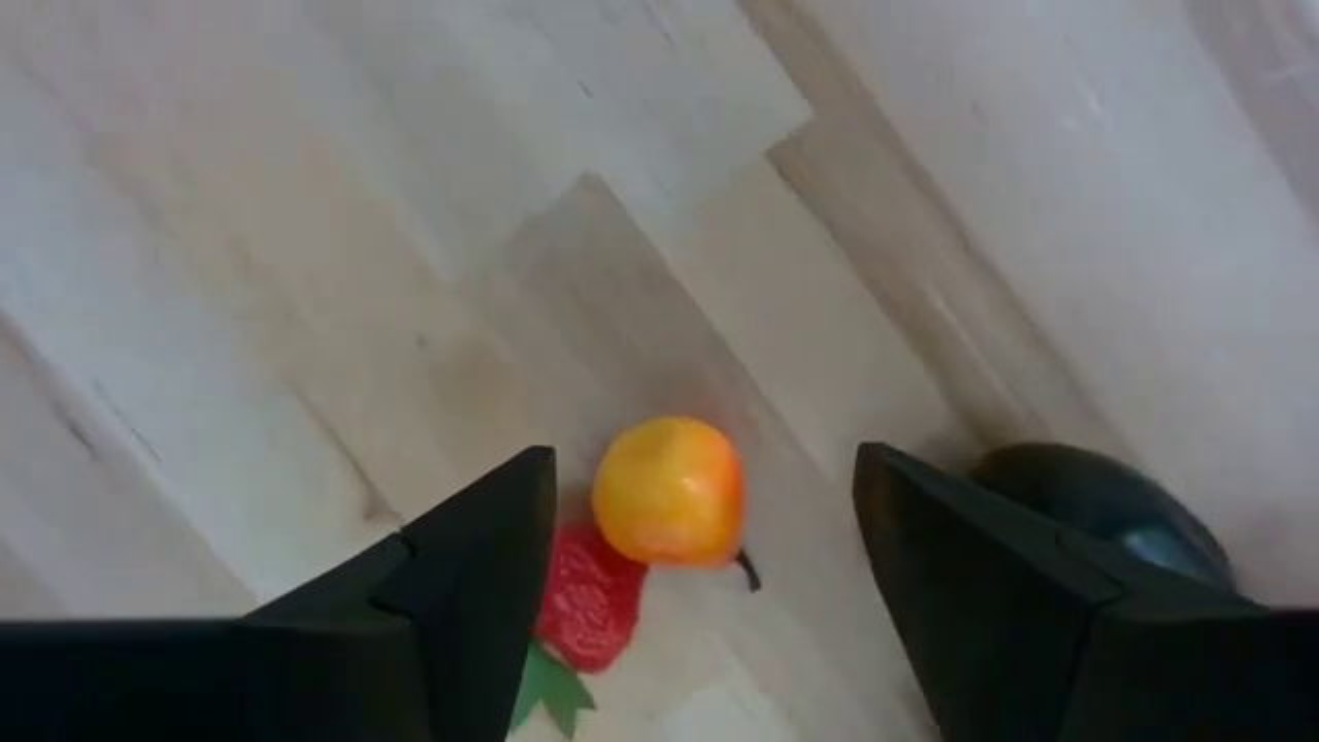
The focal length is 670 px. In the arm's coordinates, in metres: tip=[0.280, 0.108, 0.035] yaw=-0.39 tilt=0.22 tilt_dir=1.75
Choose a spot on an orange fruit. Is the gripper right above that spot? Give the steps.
Orange fruit: at (666, 495)
Where the gripper would land: (724, 437)
Offset right in the picture ≈ -0.011 m
Offset up in the picture ≈ -0.010 m
Picture right, in the arm's axes = (cos(yaw), sin(yaw)) = (cos(-0.39), sin(-0.39)) = (0.925, -0.380)
Picture up, in the arm's axes = (-sin(yaw), cos(yaw)) = (0.380, 0.925)
Move = offset right * picture right + offset up * picture up = -0.011 * (0.925, -0.380) + (-0.010) * (0.380, 0.925) = (-0.014, -0.005) m
Target = tip + move = (0.280, 0.108) + (-0.014, -0.005) = (0.266, 0.103) m
Length of the move = sqrt((-0.014)^2 + (-0.005)^2) = 0.015 m
Lined up (within 0.02 m)? 0.015 < 0.02, so yes
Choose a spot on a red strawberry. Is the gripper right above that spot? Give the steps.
Red strawberry: at (598, 578)
Where the gripper would land: (724, 437)
Offset right in the picture ≈ -0.025 m
Offset up in the picture ≈ -0.029 m
Picture right, in the arm's axes = (cos(yaw), sin(yaw)) = (cos(-0.39), sin(-0.39)) = (0.925, -0.380)
Picture up, in the arm's axes = (-sin(yaw), cos(yaw)) = (0.380, 0.925)
Move = offset right * picture right + offset up * picture up = -0.025 * (0.925, -0.380) + (-0.029) * (0.380, 0.925) = (-0.034, -0.017) m
Target = tip + move = (0.280, 0.108) + (-0.034, -0.017) = (0.246, 0.091) m
Length of the move = sqrt((-0.034)^2 + (-0.017)^2) = 0.038 m
Lined up (within 0.02 m)? 0.038 >= 0.02, so no
